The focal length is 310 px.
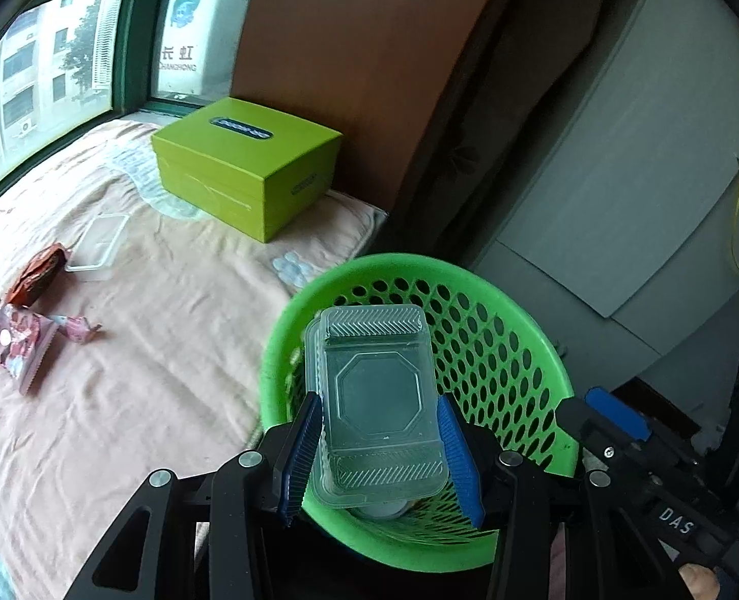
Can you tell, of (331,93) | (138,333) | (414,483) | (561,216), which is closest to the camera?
(414,483)

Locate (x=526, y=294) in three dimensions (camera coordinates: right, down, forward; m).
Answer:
(0.376, -0.017, 0.686)

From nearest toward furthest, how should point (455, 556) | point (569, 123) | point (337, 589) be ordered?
1. point (455, 556)
2. point (337, 589)
3. point (569, 123)

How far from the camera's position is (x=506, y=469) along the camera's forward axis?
0.07 m

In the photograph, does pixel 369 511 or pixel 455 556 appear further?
pixel 369 511

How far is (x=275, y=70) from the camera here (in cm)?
32.6

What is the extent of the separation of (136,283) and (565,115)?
697mm

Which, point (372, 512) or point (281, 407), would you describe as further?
point (372, 512)

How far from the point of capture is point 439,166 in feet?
2.15

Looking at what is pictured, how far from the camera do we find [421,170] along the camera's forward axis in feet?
1.32

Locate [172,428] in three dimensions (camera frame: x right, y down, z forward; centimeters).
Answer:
(-14.7, 9.2, 18.4)

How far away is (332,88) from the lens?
0.33 metres

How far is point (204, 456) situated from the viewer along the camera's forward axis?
0.18m

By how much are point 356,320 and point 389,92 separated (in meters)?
0.31

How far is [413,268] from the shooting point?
0.990 feet

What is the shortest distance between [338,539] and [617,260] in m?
0.71

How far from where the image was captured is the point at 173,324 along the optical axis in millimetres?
236

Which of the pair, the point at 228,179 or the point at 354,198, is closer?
the point at 228,179

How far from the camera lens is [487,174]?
640 millimetres

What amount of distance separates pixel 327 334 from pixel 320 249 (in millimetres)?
222

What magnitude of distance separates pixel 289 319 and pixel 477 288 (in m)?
0.19

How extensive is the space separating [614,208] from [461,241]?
1.311 ft

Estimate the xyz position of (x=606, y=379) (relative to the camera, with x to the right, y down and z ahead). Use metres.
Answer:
(0.736, 0.233, 0.742)
